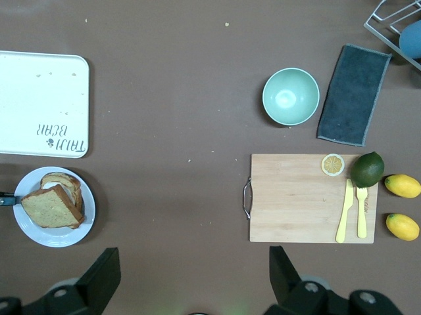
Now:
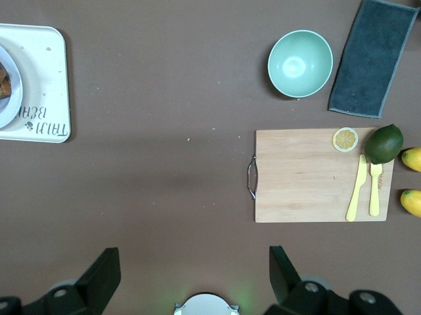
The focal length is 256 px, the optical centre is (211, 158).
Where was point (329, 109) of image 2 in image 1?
[317, 137]
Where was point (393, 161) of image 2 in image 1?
[376, 185]
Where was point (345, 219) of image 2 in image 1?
[335, 240]
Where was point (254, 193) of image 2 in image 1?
[249, 213]
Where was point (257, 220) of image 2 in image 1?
[251, 239]
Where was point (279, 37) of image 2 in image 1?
[273, 72]
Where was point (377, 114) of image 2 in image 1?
[360, 143]
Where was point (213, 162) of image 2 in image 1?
[211, 182]
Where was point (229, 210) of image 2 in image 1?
[225, 229]
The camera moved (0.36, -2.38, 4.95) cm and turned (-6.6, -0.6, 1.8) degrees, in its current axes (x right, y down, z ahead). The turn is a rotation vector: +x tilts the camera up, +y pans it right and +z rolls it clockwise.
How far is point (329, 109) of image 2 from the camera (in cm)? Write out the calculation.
Match in image 1: (317, 137)
Lens distortion: small
Without the rotation = (317, 137) rotated by (6.6, 0.6, -1.8) degrees = (321, 103)
Shift in x = 321 − 329 = -8 px, too small to triangulate
Depth ≈ 58.5 cm
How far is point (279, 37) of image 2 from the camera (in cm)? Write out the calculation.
Match in image 1: (273, 72)
Lens distortion: small
Without the rotation = (273, 72) rotated by (6.6, 0.6, -1.8) degrees = (276, 35)
Shift in x = 276 − 279 = -3 px, too small to triangulate
Depth ≈ 55.9 cm
